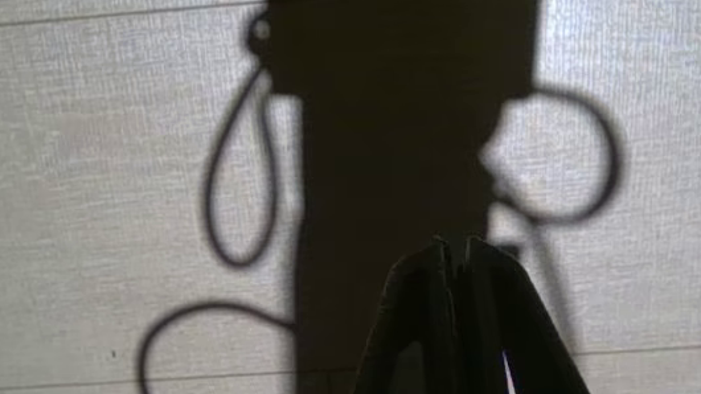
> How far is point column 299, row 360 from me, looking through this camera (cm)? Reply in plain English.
Looks like 47.4 cm.
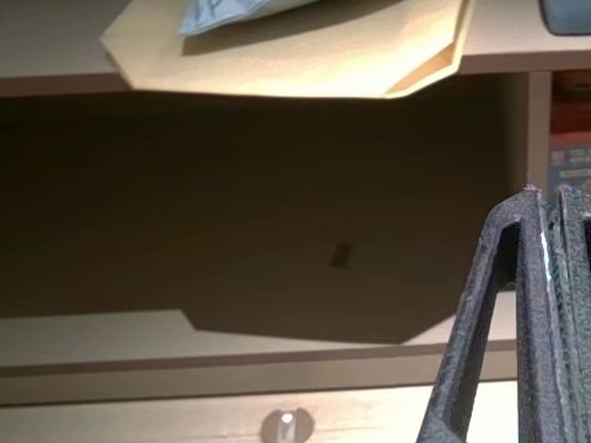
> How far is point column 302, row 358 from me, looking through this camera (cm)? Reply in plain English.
Looks like 91.8 cm.
